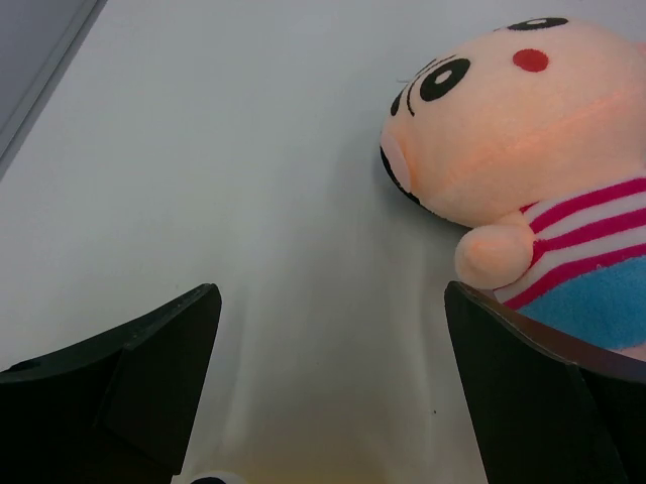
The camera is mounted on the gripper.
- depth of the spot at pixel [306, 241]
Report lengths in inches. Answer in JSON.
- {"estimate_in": 8.6}
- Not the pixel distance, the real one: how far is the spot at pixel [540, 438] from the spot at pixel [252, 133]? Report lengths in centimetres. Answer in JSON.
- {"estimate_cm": 22.9}
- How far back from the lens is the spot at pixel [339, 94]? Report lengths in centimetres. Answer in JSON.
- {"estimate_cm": 27.0}
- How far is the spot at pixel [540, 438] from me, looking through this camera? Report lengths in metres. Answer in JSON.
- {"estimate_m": 0.081}
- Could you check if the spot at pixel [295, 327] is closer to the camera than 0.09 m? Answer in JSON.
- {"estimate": false}
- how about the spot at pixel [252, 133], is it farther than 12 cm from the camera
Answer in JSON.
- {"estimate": true}
